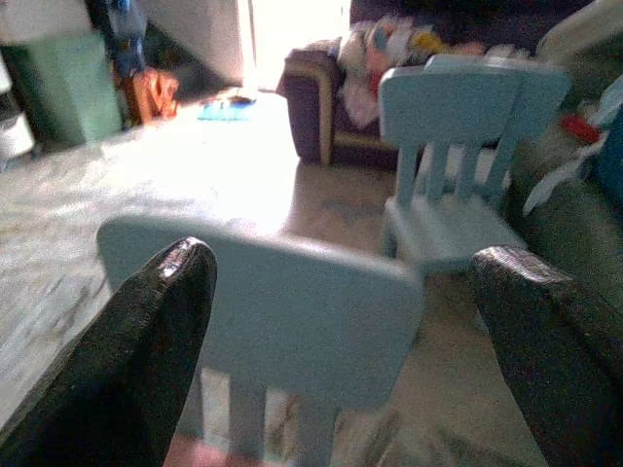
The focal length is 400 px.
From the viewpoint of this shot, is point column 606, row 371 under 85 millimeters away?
Yes.
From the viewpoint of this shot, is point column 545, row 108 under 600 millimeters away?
No.
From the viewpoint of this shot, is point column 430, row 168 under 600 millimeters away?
No.
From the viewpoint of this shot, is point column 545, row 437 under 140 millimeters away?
Yes.
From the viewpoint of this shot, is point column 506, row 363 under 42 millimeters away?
No.
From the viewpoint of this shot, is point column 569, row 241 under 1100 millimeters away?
Yes.
